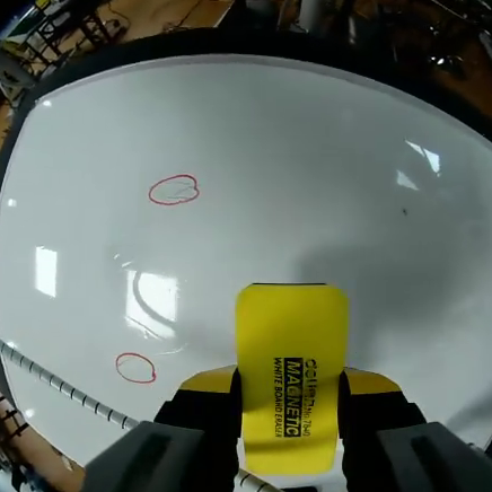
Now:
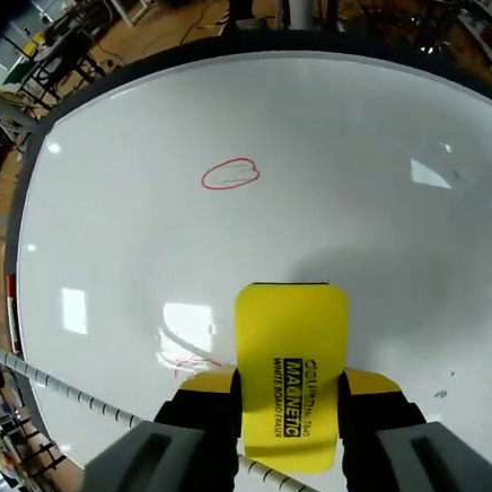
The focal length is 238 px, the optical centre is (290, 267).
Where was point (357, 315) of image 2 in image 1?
hidden
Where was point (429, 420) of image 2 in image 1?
hidden
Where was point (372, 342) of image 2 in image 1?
hidden
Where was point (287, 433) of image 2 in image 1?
moved
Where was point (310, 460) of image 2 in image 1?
moved
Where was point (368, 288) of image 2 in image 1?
hidden
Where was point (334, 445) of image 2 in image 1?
on the gripper
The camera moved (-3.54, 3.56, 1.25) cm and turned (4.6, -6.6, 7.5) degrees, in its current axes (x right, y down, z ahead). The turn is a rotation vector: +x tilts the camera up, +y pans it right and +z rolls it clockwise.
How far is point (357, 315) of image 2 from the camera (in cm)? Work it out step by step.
Match in image 1: hidden, so can't triangulate
Depth by eye ≈ 16.0 cm
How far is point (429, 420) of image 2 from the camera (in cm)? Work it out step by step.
Match in image 1: hidden, so can't triangulate
Depth by eye ≈ 15.3 cm
